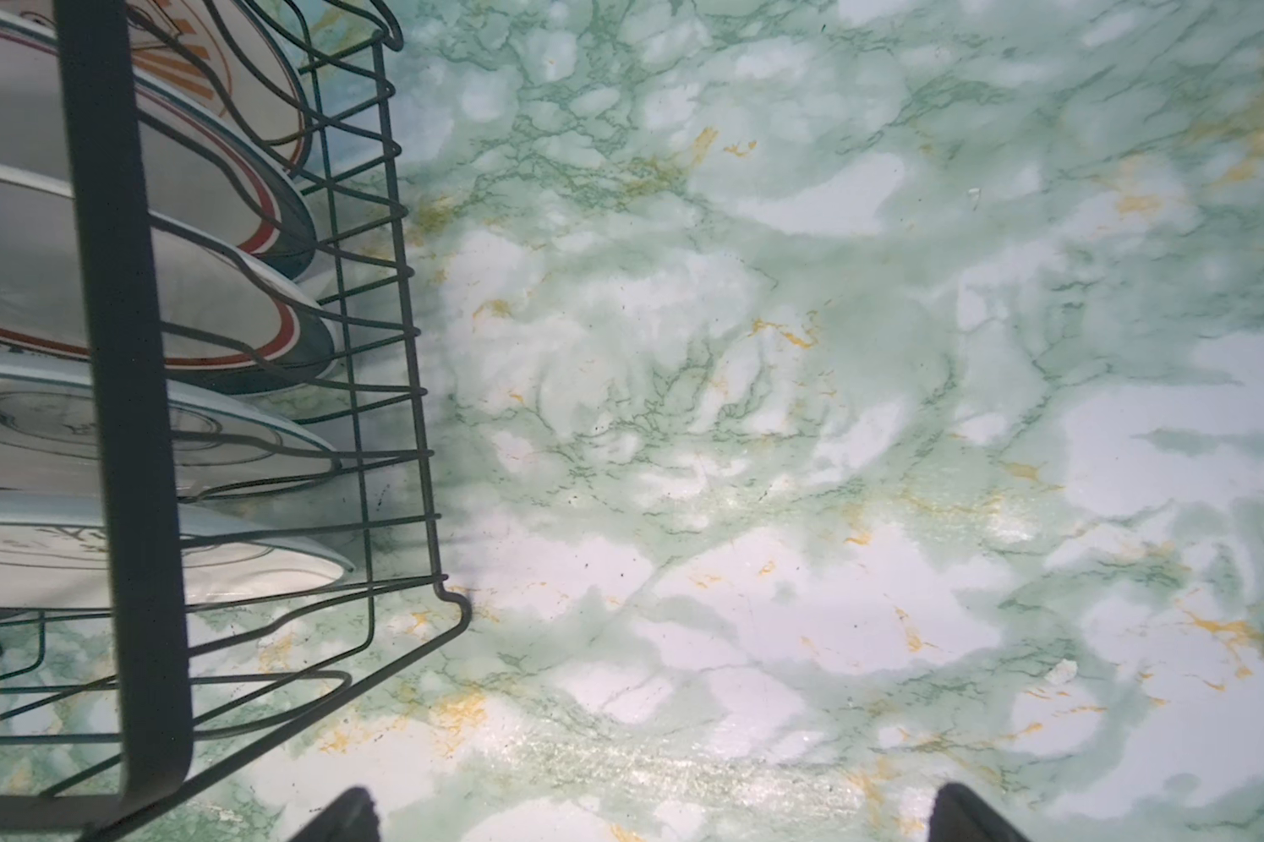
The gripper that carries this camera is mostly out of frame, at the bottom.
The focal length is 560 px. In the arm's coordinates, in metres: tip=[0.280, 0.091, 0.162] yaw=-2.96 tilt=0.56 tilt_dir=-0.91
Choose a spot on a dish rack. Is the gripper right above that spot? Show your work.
Dish rack: at (169, 670)
Where the gripper would land: (746, 630)
Gap right in the picture ≈ -0.121 m
Gap up in the picture ≈ 0.012 m, ignoring height (the point only appears below the landing spot because of the viewpoint)
Picture right, in the arm's axes = (cos(yaw), sin(yaw)) = (cos(-2.96), sin(-2.96)) = (-0.984, -0.181)
Picture up, in the arm's axes = (-sin(yaw), cos(yaw)) = (0.181, -0.984)
Move = gap right × picture right + gap up × picture up = -0.121 × (-0.984, -0.181) + 0.012 × (0.181, -0.984) = (0.121, 0.010) m
Goal = tip + move = (0.280, 0.091) + (0.121, 0.010) = (0.401, 0.101) m
Length of the move = √(0.121² + 0.010²) = 0.121 m
Lined up (within 0.02 m)? 0.121 ≥ 0.02, so no
